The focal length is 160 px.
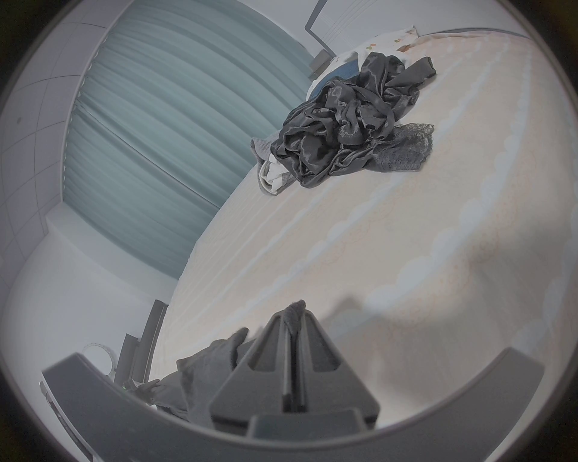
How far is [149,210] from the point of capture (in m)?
1.487

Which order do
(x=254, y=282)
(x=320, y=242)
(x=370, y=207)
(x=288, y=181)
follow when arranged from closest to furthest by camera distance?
(x=370, y=207) → (x=320, y=242) → (x=254, y=282) → (x=288, y=181)

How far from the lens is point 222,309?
24.8 centimetres

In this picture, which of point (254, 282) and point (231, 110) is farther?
point (231, 110)

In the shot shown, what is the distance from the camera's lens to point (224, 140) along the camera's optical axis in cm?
126.2

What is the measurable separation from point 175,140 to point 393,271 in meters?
1.837

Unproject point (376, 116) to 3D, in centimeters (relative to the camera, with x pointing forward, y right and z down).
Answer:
(14.3, 10.2, -13.5)

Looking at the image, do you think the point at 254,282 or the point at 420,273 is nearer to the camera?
the point at 420,273

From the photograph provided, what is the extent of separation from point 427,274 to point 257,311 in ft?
0.573

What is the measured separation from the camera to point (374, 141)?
0.146 metres

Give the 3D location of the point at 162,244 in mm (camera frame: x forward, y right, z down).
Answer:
(1765, -1729, 174)

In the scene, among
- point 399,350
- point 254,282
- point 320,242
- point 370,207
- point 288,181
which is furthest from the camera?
point 288,181

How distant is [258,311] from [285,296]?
0.046 meters

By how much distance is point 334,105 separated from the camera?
20.2 cm

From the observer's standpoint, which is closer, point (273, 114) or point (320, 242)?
point (320, 242)

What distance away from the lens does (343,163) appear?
0.192m

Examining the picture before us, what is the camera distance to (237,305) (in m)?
0.217

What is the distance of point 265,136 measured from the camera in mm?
1290

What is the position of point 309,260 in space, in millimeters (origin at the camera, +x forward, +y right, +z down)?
(161, 21, 30)

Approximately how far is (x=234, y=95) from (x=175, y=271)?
249.2cm

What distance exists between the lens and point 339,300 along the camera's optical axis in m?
0.112

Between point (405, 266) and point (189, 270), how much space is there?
1035mm

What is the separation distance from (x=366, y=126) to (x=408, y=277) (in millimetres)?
159
